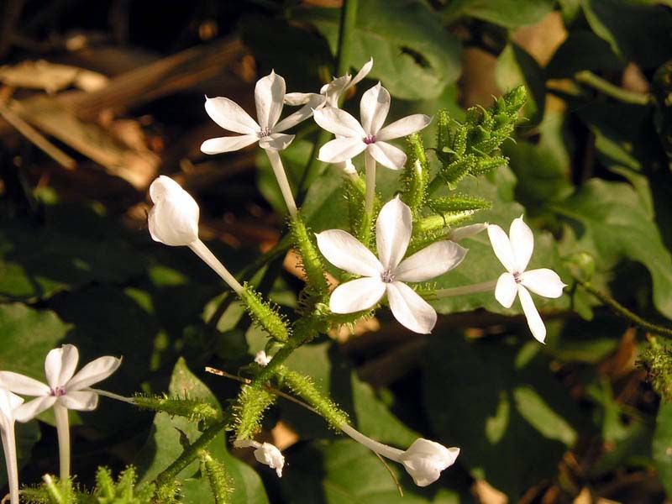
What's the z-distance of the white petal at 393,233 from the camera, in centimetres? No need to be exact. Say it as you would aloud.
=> fifteen centimetres
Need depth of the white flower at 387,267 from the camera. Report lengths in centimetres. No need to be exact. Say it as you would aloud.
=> fifteen centimetres
